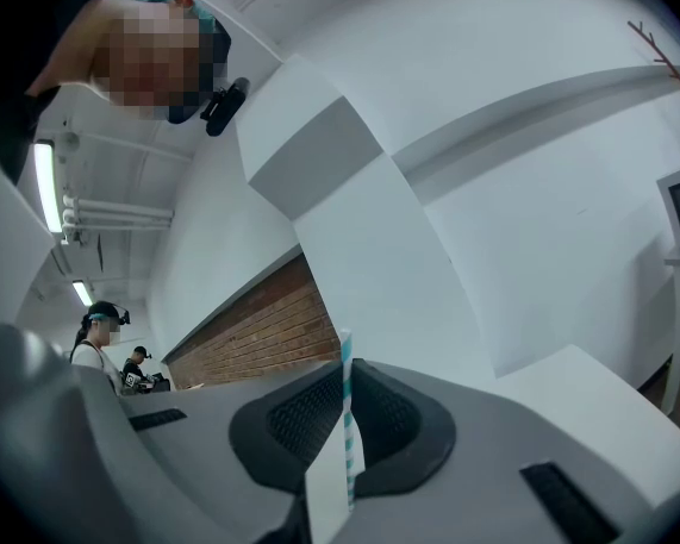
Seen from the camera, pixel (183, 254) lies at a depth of 134.8 cm.
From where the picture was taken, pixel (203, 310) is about 116.4 cm away.
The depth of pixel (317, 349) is 83.3 cm.
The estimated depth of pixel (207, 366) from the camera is 153.9 cm.
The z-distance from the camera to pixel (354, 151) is 45.3 cm.
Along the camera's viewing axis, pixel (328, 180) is 51.5 cm out.
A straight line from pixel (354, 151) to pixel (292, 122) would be 20.6 cm long.
